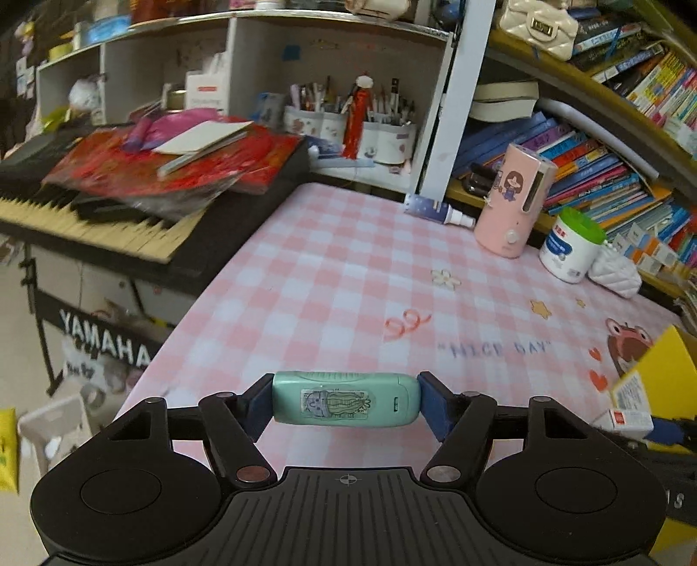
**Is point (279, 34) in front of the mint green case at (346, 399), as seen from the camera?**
no

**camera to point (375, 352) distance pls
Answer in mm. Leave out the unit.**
283

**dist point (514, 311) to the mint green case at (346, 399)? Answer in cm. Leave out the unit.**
31.0

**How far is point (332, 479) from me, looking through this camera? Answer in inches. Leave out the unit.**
2.3

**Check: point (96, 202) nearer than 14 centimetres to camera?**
no

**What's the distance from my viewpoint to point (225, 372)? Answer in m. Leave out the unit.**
0.240

